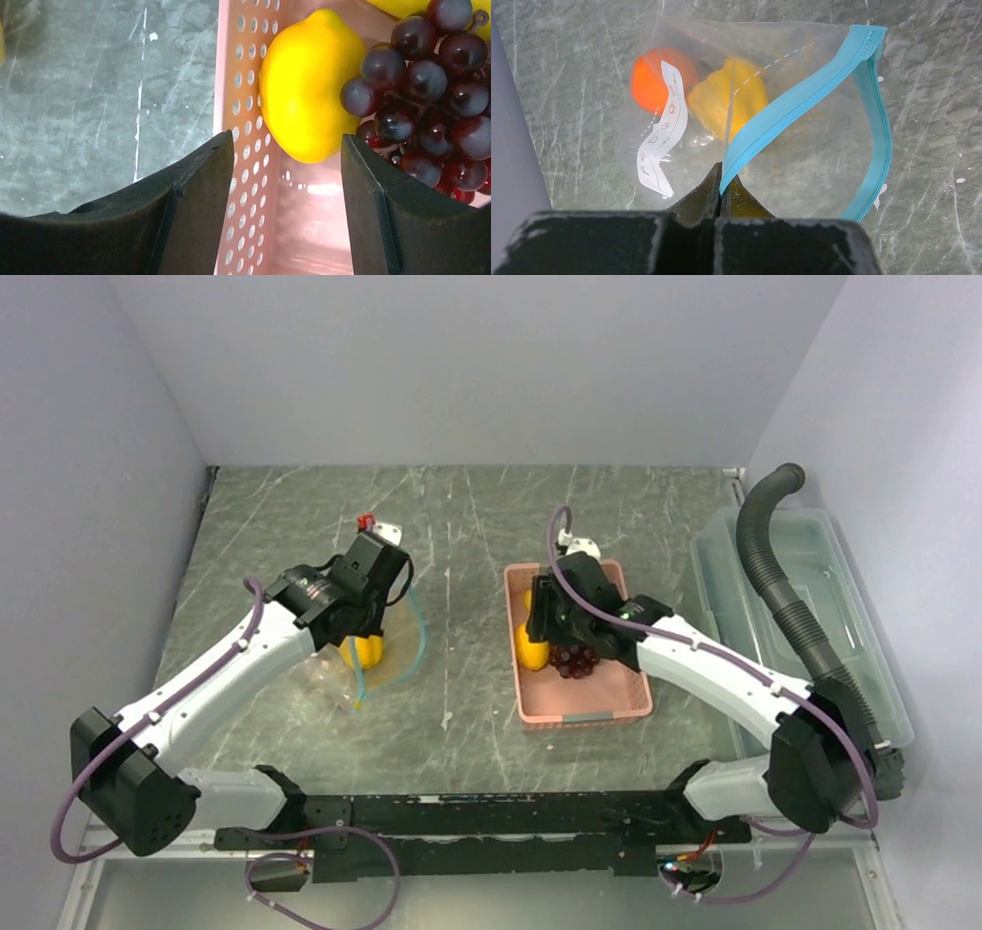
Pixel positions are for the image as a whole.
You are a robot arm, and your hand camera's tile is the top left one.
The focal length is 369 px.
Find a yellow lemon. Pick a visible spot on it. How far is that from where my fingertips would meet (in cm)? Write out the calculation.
Where the fingertips would meet: pixel (287, 141), depth ≈ 14.9 cm
Yellow lemon: pixel (308, 85), depth ≈ 19.5 cm
Forward = object depth − fingertip depth = 19.5 − 14.9 = 4.6 cm
Right of the fingertips ≈ 0.9 cm
Down from the fingertips ≈ -2.4 cm
Straight-line distance = √(forward² + right² + down²) = √(4.6² + 0.9² + (-2.4)²) = 5.3 cm
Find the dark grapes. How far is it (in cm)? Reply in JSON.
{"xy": [452, 96], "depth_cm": 16.9}
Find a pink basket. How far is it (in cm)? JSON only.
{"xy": [253, 20], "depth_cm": 19.4}
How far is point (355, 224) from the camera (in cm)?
10.6
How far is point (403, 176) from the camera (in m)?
0.095
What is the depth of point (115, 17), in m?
0.292
